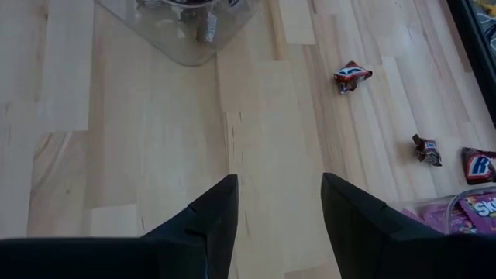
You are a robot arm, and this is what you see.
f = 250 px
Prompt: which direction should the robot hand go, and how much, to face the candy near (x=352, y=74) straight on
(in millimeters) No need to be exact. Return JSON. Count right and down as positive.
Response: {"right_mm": 114, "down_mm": -24}

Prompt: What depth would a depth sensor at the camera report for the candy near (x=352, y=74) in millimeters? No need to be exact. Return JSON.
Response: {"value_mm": 309}

